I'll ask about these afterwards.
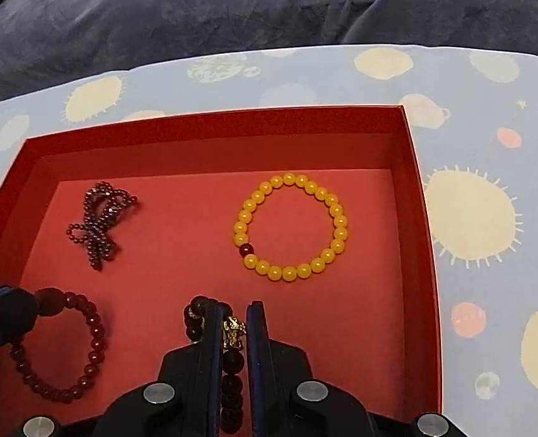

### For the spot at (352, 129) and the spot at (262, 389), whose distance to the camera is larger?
the spot at (352, 129)

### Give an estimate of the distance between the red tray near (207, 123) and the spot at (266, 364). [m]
about 0.152 metres

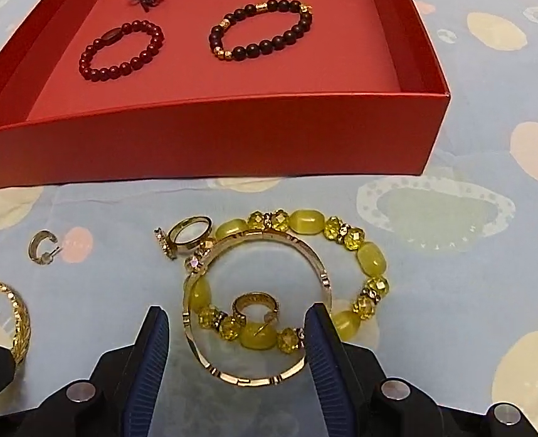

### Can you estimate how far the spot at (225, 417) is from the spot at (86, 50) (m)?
about 0.255 metres

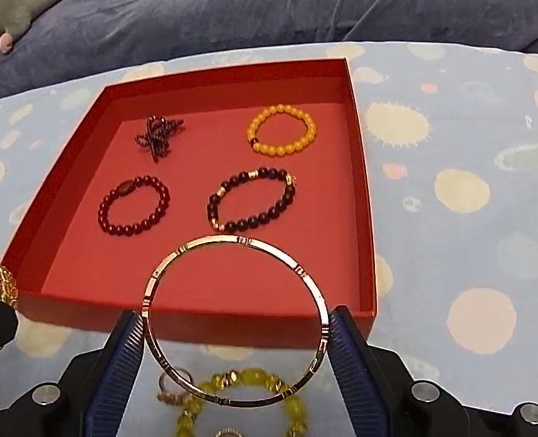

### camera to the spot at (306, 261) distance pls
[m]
about 0.256 metres

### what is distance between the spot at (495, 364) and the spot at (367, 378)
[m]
about 0.162 metres

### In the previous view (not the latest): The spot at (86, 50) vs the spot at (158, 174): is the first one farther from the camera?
yes

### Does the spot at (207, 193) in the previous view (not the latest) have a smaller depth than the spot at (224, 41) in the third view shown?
yes

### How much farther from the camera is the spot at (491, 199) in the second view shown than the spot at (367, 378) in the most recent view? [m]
0.072 metres

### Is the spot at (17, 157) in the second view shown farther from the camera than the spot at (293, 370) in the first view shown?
yes

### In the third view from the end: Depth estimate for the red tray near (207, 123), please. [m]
about 0.209 metres

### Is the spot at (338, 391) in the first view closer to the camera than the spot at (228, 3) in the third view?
yes

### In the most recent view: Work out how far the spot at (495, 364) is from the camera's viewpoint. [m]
about 0.192 metres

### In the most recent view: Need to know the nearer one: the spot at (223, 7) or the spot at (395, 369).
the spot at (395, 369)

